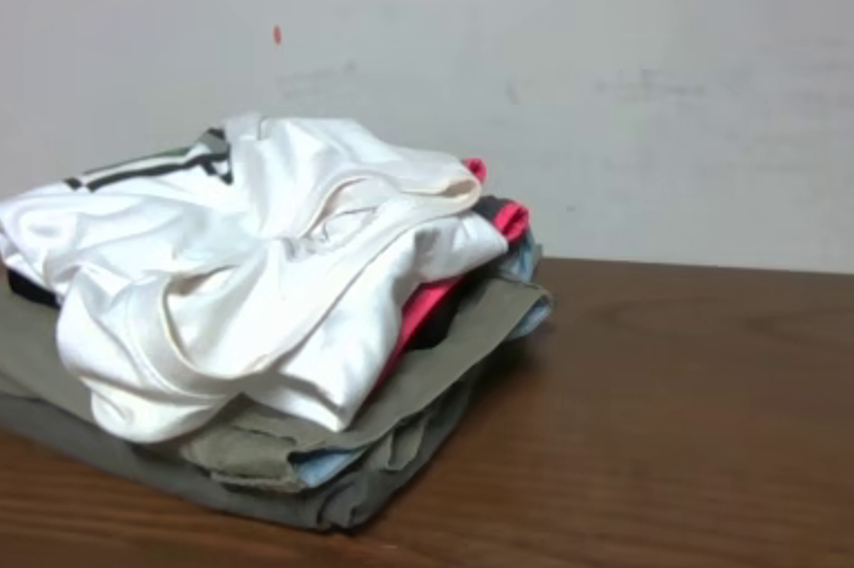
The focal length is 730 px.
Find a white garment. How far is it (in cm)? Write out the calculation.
Position in the image: (233, 272)
Opposite edges: (60, 354), (468, 209)
Apparent size = √((468 − 60)² + (354 − 209)²) = 433 px
Actual size ≈ 19.6 cm
Distance = focal length × actual size ÷ apparent size = 730 × 19.6 ÷ 433 = 33.0 cm
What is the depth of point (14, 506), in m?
0.34
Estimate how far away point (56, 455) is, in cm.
37.5
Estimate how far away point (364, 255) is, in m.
0.33
